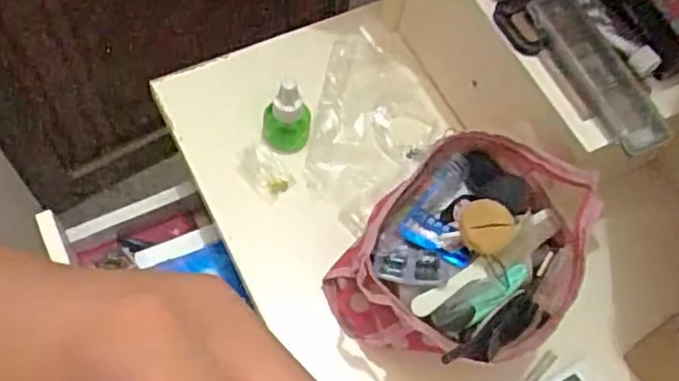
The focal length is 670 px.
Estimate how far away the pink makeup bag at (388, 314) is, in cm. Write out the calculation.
Edge pixels: (323, 278), (584, 278)
Actual size ≈ 20.7 cm
Size in the image = 584 − 323 = 261 px
Distance = focal length × actual size / size in the image = 670 × 20.7 / 261 = 53.1 cm
